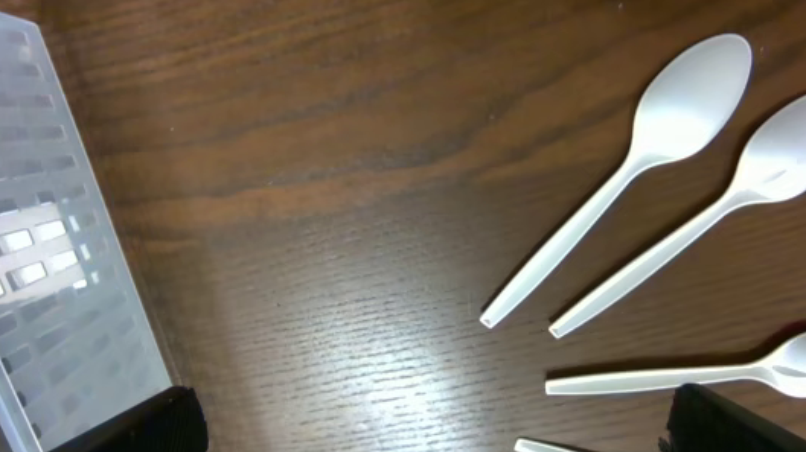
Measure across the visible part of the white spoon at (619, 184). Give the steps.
Actual size ≈ 14.4 cm
Edges: (527, 296), (742, 38)
Size in the image = √((742 − 527)² + (296 − 38)²) = 336 px
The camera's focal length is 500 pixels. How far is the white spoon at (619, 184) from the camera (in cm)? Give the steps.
Distance = focal length × actual size ÷ size in the image = 500 × 14.4 ÷ 336 = 21.4 cm
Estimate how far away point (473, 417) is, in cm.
26.2
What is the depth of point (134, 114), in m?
0.230
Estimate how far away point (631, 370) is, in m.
0.248
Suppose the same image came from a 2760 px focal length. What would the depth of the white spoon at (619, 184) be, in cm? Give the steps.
Distance = focal length × actual size ÷ size in the image = 2760 × 14.4 ÷ 336 = 118.3 cm
